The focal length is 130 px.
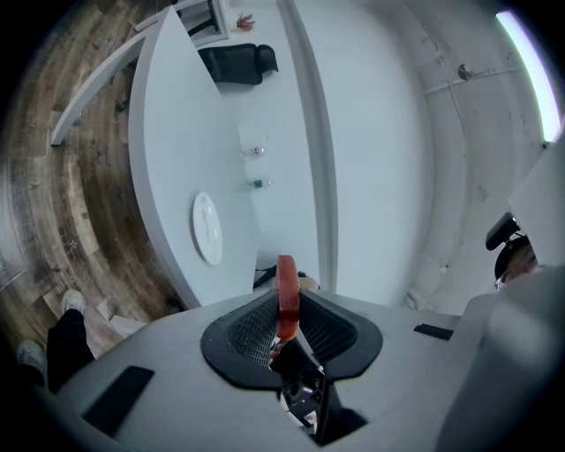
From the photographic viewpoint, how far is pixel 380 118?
940 mm

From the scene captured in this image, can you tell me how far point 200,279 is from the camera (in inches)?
9.80

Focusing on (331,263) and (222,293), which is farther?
(331,263)

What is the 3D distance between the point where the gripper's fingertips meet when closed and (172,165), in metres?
0.305

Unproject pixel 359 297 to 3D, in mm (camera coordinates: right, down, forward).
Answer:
(1084, 1059, 1650)

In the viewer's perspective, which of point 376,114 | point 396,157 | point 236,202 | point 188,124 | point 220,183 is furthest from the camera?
point 396,157

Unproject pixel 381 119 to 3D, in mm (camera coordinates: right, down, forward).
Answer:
(959, -1040, 943)

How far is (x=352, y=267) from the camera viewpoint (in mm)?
1438

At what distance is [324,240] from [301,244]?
0.249m

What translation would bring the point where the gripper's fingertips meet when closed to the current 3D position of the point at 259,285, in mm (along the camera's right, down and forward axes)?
(-219, 448, 911)

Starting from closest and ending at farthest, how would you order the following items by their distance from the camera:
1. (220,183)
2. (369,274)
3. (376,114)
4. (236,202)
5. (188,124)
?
1. (188,124)
2. (220,183)
3. (236,202)
4. (376,114)
5. (369,274)

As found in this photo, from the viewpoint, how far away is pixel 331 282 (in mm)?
1500

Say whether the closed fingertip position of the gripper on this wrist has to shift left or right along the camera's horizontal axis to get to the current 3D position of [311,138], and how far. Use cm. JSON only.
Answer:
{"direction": "right", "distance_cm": 22.7}

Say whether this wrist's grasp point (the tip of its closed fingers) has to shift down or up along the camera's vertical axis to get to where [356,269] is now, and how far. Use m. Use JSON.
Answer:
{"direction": "down", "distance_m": 0.498}

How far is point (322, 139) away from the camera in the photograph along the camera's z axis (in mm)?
1080

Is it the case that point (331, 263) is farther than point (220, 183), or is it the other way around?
point (331, 263)

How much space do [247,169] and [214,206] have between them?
31.93 inches

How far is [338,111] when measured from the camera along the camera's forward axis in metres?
0.884

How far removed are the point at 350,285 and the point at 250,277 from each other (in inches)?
57.65

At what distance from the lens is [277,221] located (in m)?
1.235

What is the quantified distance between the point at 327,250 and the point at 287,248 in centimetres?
44.1

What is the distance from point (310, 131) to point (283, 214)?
0.809 m

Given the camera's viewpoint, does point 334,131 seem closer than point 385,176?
Yes

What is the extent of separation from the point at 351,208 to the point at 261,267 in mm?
1082

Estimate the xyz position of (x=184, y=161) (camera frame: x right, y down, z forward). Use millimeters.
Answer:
(-233, -146, 248)

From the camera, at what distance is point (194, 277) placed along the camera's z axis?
0.229 metres

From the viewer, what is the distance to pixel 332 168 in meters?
1.070
